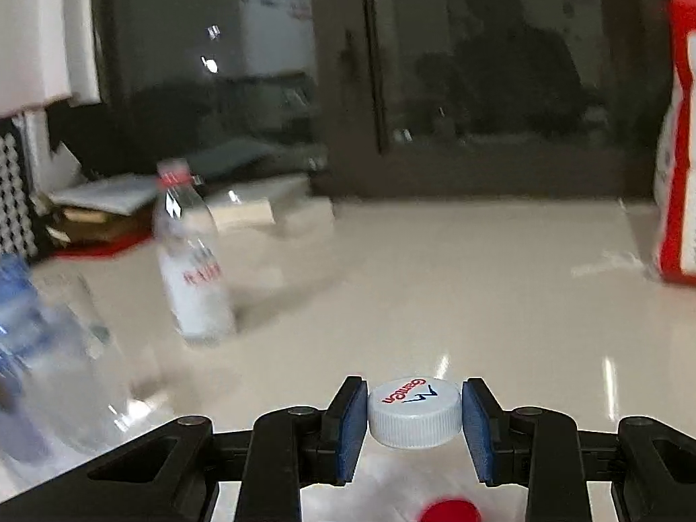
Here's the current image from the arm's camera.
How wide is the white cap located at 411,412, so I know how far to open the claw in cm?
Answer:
2.4 centimetres
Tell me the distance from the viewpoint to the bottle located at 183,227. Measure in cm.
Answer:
41.9 centimetres
